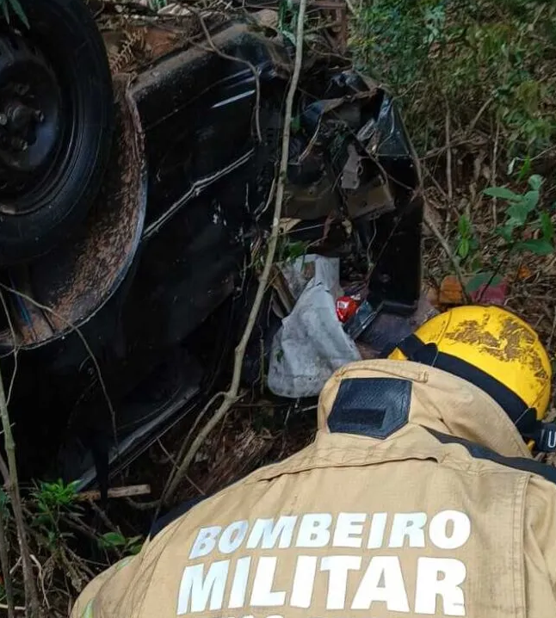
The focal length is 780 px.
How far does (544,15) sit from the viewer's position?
3.70m

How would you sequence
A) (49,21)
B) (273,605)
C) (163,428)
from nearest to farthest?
(273,605) → (49,21) → (163,428)

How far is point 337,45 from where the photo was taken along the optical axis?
320cm

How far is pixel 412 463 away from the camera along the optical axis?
137 cm

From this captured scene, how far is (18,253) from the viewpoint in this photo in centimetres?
182

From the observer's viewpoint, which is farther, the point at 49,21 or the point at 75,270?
the point at 75,270

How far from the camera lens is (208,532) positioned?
4.79ft

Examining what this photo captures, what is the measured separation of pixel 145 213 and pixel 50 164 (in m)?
0.31

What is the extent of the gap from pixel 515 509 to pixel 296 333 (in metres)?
1.81

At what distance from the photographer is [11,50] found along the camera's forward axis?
1762mm

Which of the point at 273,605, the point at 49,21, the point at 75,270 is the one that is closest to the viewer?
the point at 273,605

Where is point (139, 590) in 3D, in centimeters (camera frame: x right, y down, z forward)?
(-26, 53, 147)

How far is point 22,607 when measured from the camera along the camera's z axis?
2.26 metres

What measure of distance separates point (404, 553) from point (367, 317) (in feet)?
6.61

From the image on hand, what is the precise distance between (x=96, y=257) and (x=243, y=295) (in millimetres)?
666

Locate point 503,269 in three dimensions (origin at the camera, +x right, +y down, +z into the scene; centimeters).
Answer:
(101, -17, 347)

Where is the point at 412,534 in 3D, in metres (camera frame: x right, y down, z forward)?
(0.22, 0.37, 1.27)

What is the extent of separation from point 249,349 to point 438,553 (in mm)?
1848

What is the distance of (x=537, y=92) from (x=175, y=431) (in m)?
2.38

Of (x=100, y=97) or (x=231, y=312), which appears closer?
(x=100, y=97)

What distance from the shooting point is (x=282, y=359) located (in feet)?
9.84

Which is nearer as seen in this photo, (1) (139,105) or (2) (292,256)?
(1) (139,105)

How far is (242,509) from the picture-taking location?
147cm
